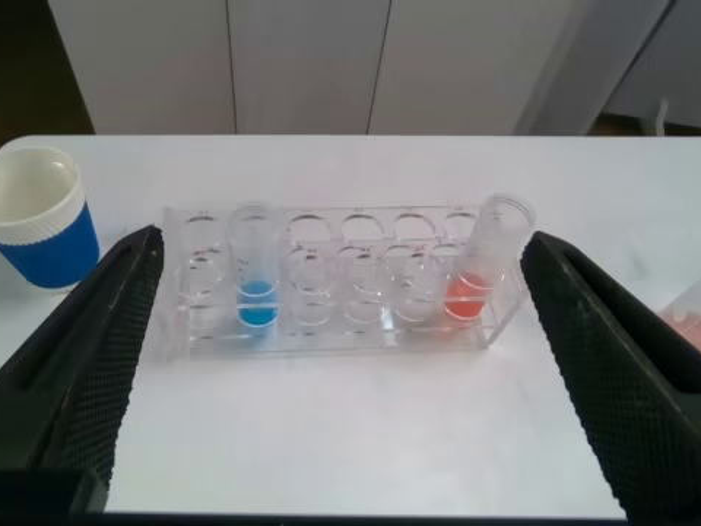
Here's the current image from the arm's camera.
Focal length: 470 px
Work out how far the spot at (657,143) is from the camera's viewpoint. In cm, please. No need to be exact. 54 centimeters
Estimate how far the spot at (339,177) lies from the spot at (269,38) in the physical scene. In cm, please. No need to be exact. 92 centimeters
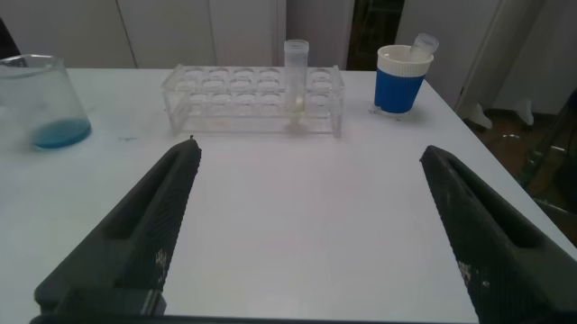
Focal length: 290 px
Work out how far the spot at (218,16) is from the camera's viewpoint. In cm, please. No need to be exact. 122 centimeters
Estimate how far the spot at (499,44) lies from the spot at (201,49) in the physical scene. In cm, please. No need to be exact. 143 centimeters
